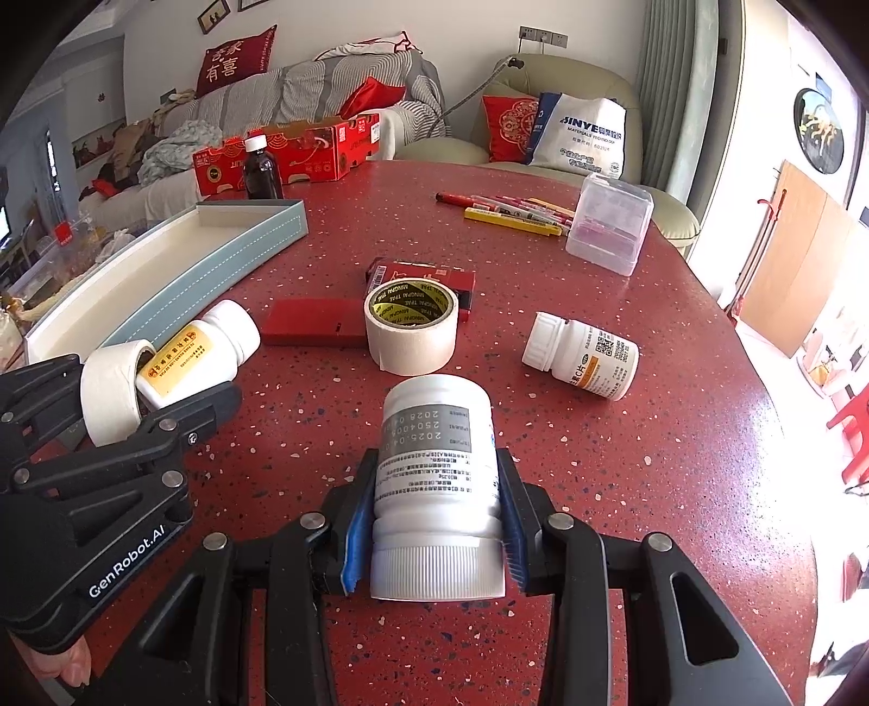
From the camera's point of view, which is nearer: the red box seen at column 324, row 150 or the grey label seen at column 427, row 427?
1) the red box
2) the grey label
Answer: 2) the grey label
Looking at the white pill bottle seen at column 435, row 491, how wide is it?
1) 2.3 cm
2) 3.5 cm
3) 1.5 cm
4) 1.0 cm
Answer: 2) 3.5 cm
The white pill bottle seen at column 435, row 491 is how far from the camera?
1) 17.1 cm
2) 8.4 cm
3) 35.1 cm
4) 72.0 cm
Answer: 2) 8.4 cm
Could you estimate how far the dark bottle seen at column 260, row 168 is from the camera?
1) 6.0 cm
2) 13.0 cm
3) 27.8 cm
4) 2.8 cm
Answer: 3) 27.8 cm
